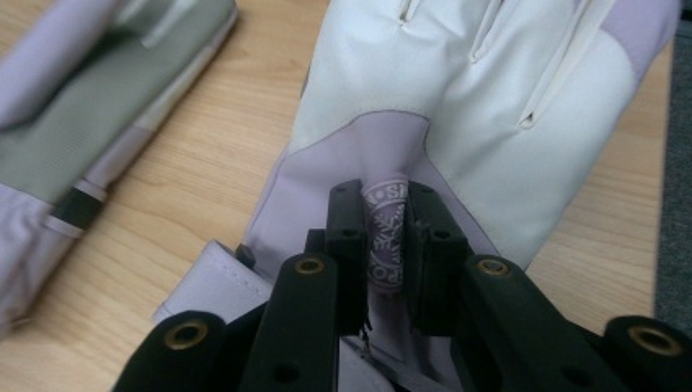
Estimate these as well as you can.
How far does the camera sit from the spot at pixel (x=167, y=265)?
roughly 171 mm
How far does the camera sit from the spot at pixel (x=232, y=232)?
roughly 173 mm
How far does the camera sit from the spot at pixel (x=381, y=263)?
roughly 94 mm
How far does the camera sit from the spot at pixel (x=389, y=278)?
roughly 94 mm
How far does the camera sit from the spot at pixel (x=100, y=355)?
roughly 158 mm
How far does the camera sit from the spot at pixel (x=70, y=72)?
roughly 186 mm
